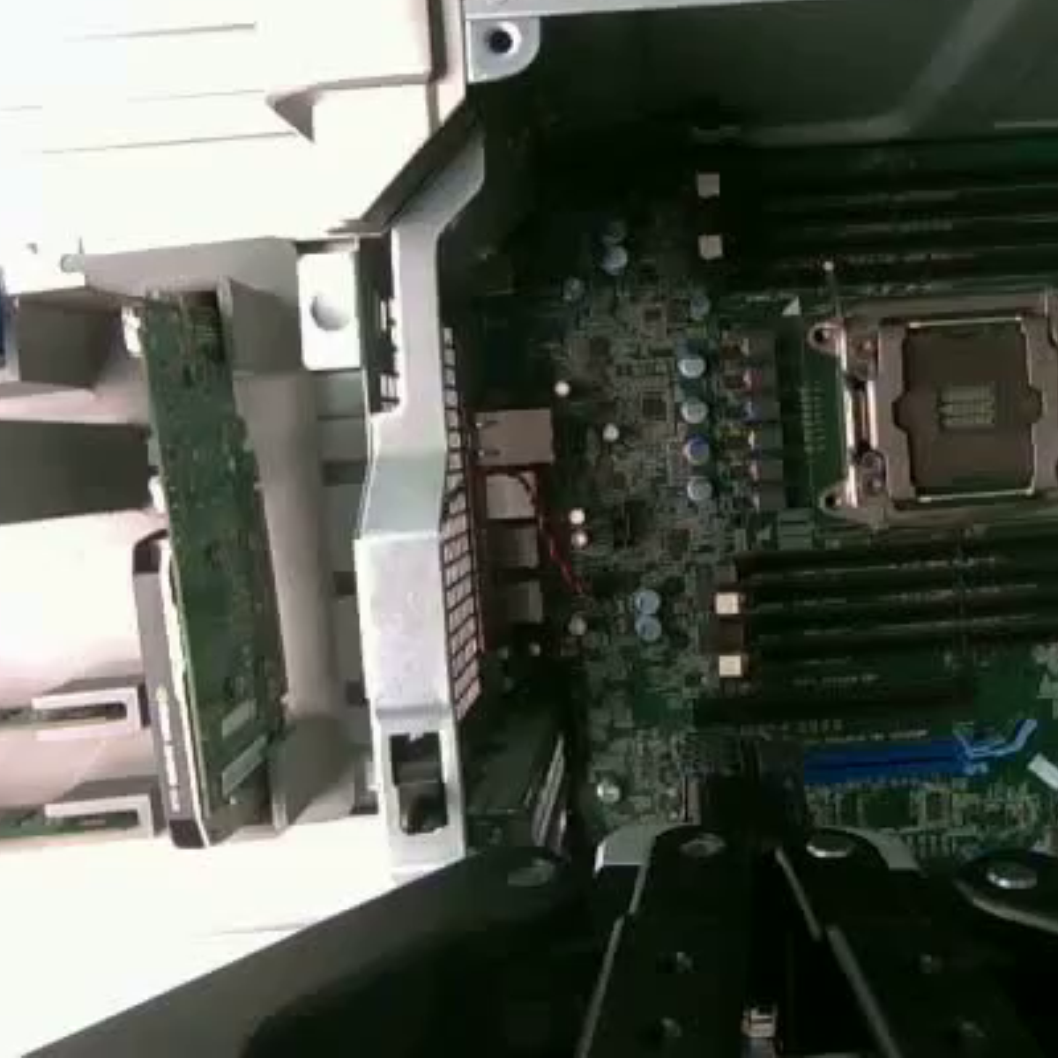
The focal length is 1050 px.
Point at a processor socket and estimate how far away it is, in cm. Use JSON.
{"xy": [969, 416], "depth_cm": 35.1}
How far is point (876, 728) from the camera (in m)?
0.353
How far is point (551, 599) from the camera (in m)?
0.348
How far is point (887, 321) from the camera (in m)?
0.351
